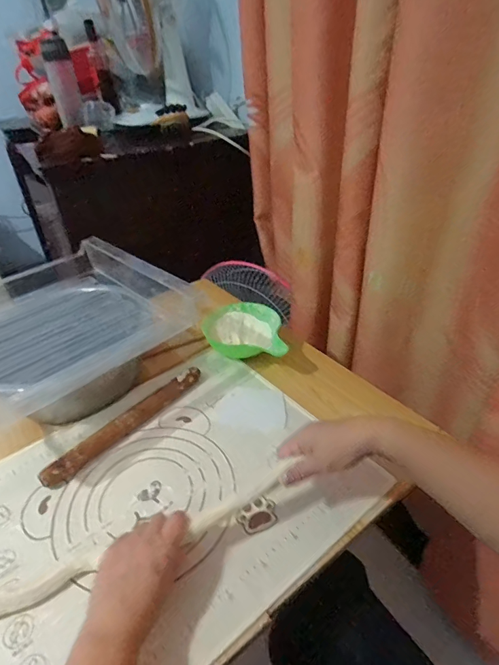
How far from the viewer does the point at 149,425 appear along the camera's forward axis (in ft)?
2.04

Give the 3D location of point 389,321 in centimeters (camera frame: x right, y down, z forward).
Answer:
(29.7, -2.2, 83.3)

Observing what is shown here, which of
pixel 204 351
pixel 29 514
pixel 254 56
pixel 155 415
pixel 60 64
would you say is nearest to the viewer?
pixel 29 514

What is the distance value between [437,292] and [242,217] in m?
0.61

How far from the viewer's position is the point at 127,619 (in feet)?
1.14

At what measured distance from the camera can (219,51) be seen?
4.287 ft

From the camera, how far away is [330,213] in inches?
30.48

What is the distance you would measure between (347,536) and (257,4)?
97.4cm

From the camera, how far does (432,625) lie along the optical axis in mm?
867

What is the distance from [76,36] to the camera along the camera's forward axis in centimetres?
145.3

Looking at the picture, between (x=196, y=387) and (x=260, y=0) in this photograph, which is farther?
(x=260, y=0)

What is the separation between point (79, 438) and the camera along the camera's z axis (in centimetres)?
60.1

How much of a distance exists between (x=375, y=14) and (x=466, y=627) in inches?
46.20

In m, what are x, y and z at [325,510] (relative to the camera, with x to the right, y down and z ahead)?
(0.094, 0.222, 0.489)

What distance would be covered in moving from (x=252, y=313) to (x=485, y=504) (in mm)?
520

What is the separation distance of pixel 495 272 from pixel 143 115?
40.59 inches

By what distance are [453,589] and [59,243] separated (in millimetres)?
1337

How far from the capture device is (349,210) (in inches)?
29.27

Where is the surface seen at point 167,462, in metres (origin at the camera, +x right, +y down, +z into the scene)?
(-0.118, 0.186, 0.566)

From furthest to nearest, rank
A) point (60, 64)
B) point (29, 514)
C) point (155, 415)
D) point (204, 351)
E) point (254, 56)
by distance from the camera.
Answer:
1. point (60, 64)
2. point (254, 56)
3. point (204, 351)
4. point (155, 415)
5. point (29, 514)

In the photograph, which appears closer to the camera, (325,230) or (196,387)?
(196,387)

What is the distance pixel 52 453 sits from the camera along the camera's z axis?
584 mm

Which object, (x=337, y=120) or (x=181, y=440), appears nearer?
(x=181, y=440)
